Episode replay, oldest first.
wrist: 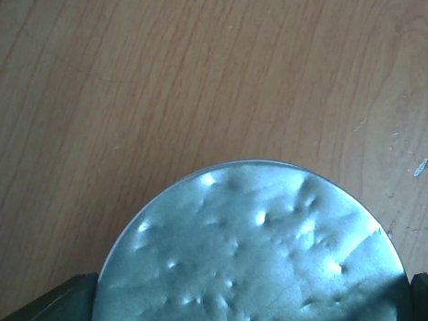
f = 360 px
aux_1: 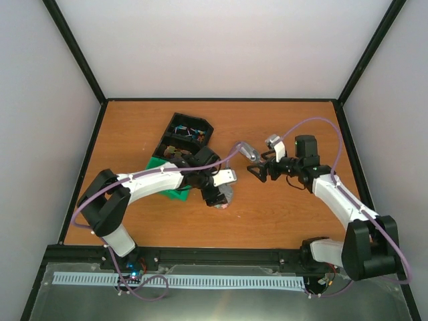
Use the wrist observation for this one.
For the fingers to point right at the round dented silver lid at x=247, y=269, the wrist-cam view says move up.
